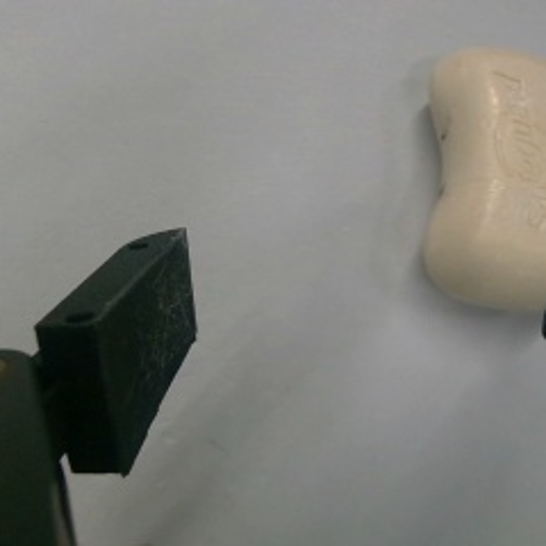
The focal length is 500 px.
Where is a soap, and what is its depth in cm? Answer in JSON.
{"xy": [497, 87], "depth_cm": 15.9}
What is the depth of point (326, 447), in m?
0.148
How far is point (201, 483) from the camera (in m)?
0.140
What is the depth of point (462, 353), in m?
0.164
